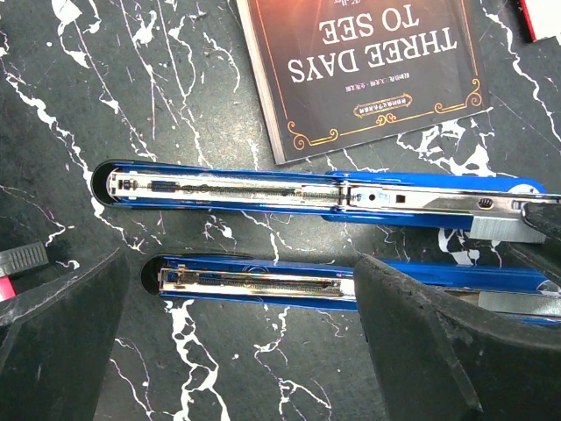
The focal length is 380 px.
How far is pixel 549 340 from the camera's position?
0.226 feet

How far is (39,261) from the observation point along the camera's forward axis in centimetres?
18.5

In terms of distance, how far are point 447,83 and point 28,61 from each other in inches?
10.13

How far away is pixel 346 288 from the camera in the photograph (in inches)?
9.08

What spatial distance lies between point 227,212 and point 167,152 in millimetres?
53

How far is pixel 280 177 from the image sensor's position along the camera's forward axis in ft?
0.720

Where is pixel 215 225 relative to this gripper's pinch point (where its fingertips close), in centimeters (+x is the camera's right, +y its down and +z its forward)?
(-2.5, -0.9, 8.9)

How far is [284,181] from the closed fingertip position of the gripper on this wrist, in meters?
0.082

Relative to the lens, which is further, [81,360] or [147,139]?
[147,139]

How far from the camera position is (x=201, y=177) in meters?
0.206

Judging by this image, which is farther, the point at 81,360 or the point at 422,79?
the point at 422,79

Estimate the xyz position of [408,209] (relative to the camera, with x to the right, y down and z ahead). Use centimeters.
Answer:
(7.4, -0.1, 22.9)

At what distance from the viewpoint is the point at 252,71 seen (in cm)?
23.6

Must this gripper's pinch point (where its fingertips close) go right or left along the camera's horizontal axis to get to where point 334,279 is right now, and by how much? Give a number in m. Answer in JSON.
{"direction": "right", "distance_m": 0.048}

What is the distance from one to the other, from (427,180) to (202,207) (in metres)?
0.142

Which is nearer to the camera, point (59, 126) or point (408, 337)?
point (408, 337)

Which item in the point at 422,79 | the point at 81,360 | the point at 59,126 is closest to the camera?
the point at 81,360

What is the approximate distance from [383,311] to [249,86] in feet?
0.546

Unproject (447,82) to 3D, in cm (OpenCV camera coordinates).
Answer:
(10.4, -8.0, 24.9)

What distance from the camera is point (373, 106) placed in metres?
0.239

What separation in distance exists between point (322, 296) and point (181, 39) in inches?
6.95

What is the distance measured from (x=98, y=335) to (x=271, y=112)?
153mm

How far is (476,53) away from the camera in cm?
25.1

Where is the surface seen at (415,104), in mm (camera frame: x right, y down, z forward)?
(84, -66, 245)

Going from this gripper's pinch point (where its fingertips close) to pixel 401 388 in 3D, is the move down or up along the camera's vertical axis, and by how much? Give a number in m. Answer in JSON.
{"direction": "down", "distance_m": 0.030}

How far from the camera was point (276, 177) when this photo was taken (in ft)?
0.718

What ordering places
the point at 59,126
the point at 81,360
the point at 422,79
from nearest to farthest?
the point at 81,360 → the point at 59,126 → the point at 422,79
